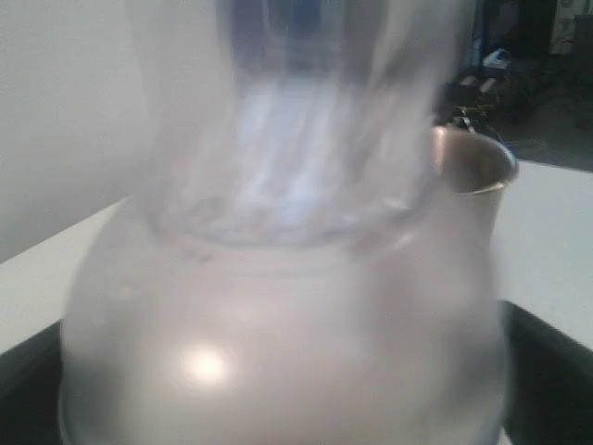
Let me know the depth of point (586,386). Roughly 8.0 centimetres.
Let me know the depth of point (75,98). Roughly 44.9 centimetres.
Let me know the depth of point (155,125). Roughly 52.8 centimetres.
